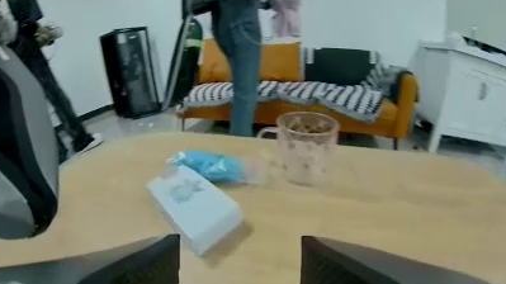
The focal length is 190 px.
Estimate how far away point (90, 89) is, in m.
2.318
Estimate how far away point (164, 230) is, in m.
0.217
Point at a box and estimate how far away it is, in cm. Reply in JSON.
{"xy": [197, 203], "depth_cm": 21.0}
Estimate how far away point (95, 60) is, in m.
2.234
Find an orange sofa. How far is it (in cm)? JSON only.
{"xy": [387, 123], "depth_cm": 97.6}
